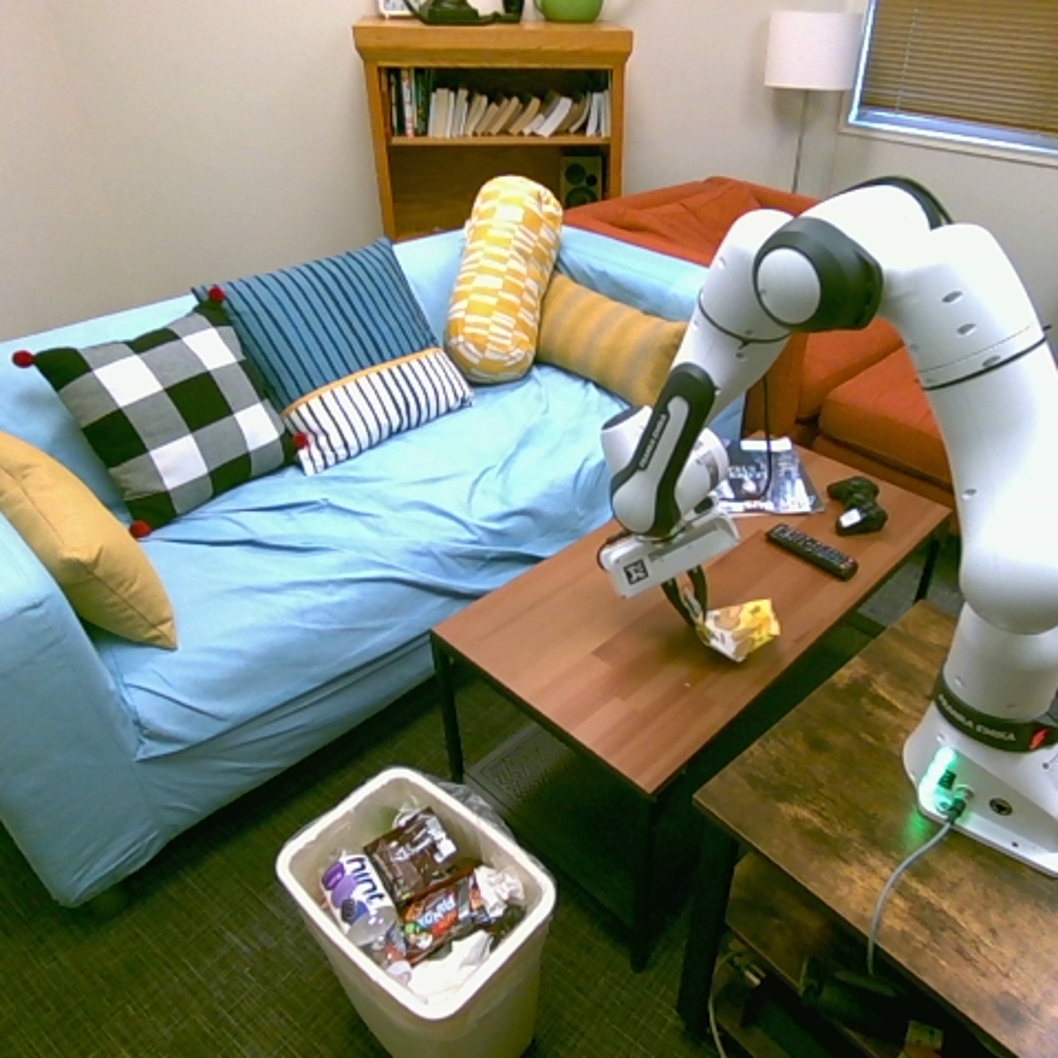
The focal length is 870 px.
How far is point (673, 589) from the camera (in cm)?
129.2
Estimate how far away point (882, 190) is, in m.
0.81
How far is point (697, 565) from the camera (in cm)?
129.0
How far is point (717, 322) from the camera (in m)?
0.94
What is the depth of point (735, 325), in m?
0.93
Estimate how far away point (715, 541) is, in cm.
127.7
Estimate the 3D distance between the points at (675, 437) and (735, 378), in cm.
9.7
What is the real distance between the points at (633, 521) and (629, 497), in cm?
3.2
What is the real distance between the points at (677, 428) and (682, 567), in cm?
32.7
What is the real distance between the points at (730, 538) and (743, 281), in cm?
47.3
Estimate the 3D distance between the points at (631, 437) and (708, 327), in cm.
24.8
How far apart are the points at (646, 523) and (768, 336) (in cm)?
27.7
